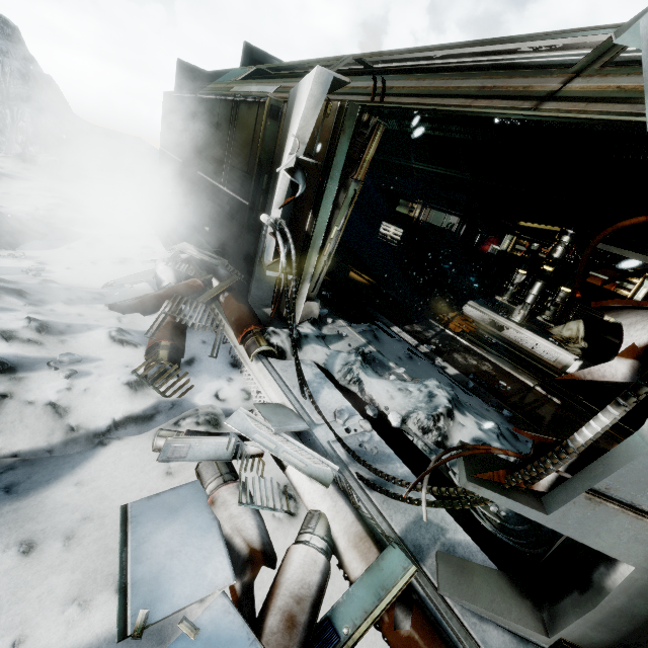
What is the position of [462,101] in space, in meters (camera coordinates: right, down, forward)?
(1.14, -1.83, 2.67)

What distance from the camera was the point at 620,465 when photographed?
1.37 m

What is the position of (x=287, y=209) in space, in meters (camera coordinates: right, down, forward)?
(-0.48, -1.49, 4.21)

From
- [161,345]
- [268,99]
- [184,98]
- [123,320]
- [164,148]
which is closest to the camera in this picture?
[161,345]

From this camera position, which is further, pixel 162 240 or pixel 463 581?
pixel 162 240

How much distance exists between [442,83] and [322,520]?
151 inches

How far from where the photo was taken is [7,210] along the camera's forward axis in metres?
5.92

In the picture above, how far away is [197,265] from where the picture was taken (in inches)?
217

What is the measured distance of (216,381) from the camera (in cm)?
337

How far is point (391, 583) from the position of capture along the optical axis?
185 centimetres

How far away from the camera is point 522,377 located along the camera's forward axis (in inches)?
249

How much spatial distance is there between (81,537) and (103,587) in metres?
0.37

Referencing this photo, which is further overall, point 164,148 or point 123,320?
point 164,148

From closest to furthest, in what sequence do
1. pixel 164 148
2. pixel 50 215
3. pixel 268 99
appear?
1. pixel 268 99
2. pixel 50 215
3. pixel 164 148

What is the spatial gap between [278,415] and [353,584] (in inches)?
52.2

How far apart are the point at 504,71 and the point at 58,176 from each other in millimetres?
10623

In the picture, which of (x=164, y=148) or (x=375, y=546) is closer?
(x=375, y=546)

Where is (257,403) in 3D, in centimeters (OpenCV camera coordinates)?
(-62, 74, 302)

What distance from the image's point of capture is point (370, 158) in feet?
11.8

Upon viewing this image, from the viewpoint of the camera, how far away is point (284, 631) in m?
1.59

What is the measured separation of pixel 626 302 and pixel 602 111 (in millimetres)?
1575

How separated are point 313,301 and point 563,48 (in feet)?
14.7

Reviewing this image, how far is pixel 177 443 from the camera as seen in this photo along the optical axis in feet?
7.98
